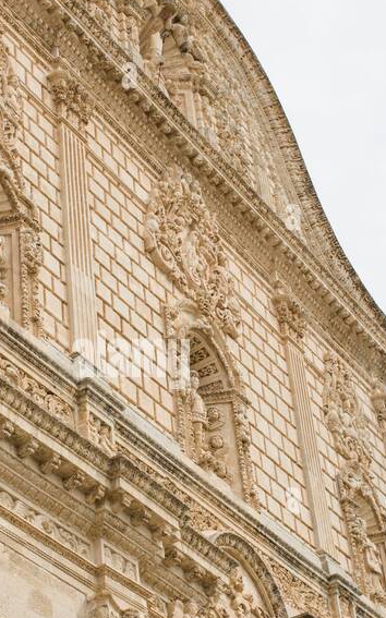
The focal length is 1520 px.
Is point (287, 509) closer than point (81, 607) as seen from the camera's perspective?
No

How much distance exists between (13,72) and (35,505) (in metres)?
5.94

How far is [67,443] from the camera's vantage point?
1263 centimetres

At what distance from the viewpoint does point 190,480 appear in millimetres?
15235

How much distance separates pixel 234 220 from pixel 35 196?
5.16 m

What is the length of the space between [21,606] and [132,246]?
20.9 feet

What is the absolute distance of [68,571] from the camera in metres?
12.4

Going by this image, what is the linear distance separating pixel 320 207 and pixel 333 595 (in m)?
7.86

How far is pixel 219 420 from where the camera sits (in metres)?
17.7

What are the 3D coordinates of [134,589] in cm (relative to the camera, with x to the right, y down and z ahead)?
(-50, 241, 1297)

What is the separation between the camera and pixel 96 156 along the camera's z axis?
17.5 meters

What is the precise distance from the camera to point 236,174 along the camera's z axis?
66.7 feet

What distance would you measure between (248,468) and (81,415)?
13.0 feet

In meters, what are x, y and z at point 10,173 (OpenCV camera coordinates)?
(-1.83, -1.35, 15.26)

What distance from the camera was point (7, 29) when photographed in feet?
55.2

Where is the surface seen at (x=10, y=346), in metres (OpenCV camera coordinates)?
(-1.59, 0.32, 13.21)

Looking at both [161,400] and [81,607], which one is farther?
[161,400]

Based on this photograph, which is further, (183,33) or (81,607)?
(183,33)

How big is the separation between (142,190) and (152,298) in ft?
5.74

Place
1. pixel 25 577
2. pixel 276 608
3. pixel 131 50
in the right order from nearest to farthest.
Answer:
pixel 25 577 < pixel 276 608 < pixel 131 50

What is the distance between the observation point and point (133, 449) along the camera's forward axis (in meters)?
14.3

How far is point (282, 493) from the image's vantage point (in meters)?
18.2

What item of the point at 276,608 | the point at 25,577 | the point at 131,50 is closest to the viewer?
the point at 25,577
